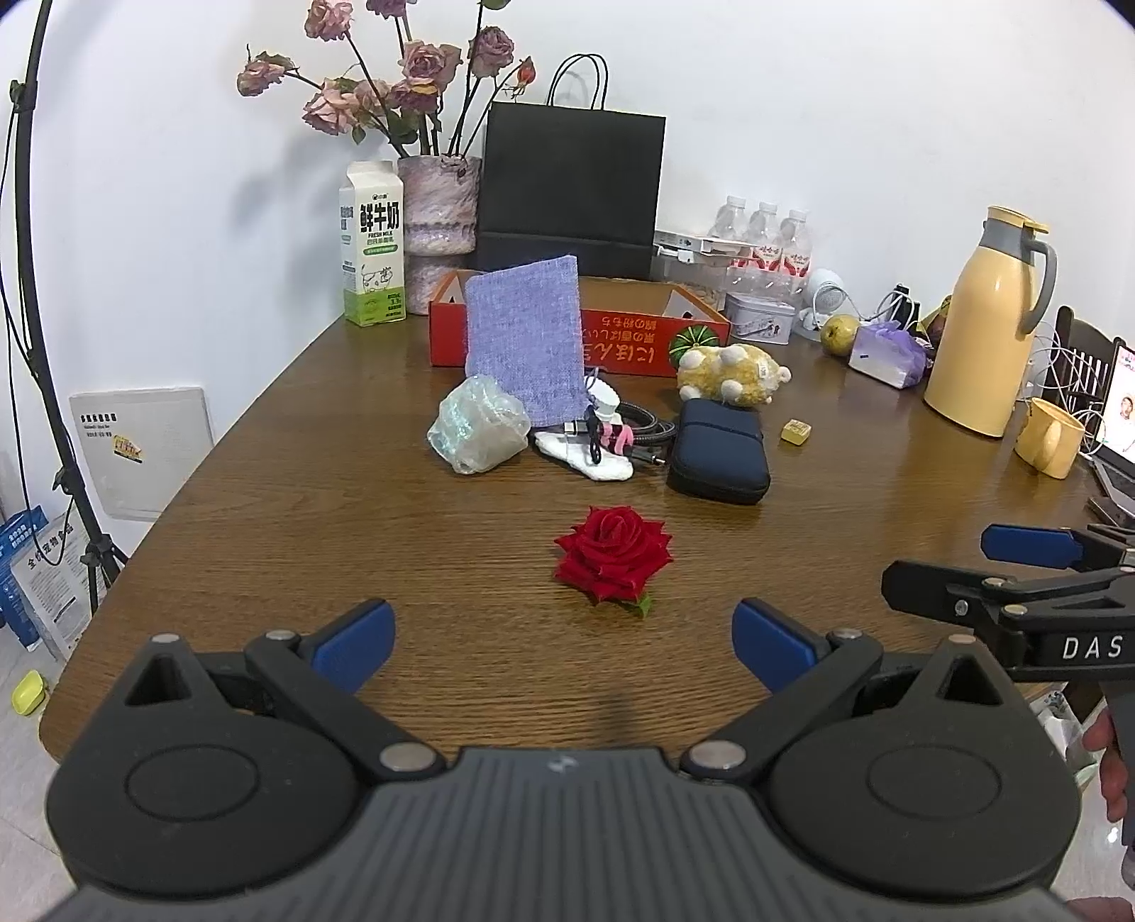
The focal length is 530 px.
Question: Could the gripper sweep through the whole right half of the photo and hit the yellow plush toy?
Answer: yes

Question: Trimming one side off the image so that the yellow plush toy stays in, which side goes, the right or left?
Answer: left

